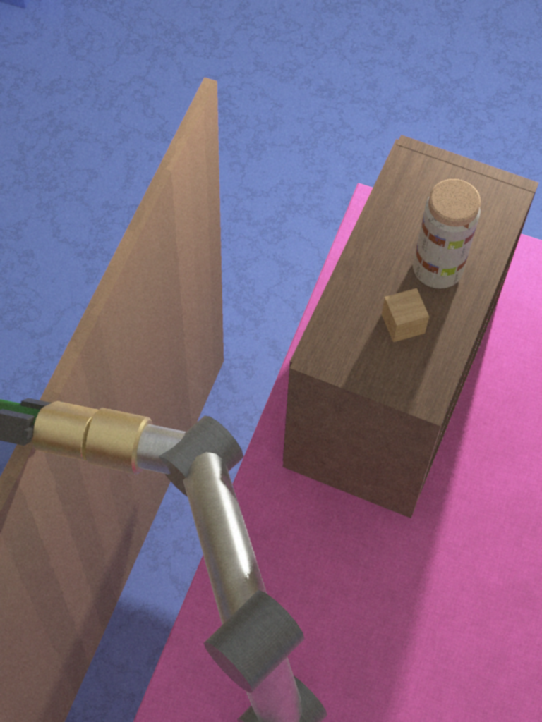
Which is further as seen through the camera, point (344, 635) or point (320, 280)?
point (320, 280)

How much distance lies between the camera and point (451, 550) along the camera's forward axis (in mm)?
1682

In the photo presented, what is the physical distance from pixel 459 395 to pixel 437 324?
0.280m

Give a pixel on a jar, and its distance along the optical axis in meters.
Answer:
(447, 233), 1.428 meters

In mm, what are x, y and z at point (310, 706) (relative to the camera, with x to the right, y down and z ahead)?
(43, 382, 1435)

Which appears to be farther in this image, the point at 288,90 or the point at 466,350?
the point at 288,90

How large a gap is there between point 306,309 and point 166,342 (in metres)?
0.347

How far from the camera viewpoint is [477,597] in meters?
1.652

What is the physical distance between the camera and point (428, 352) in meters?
1.494

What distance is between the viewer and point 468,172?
5.301ft

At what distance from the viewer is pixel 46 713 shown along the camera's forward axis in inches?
84.37

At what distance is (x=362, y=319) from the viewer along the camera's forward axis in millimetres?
1513

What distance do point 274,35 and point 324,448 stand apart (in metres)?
1.683

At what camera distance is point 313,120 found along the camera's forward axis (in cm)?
294.6

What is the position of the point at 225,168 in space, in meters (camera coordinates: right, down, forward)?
(-0.101, -0.428, 2.878)

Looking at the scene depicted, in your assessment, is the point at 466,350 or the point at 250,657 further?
the point at 466,350

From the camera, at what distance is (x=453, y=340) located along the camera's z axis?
150.2cm

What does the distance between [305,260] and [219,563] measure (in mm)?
1477
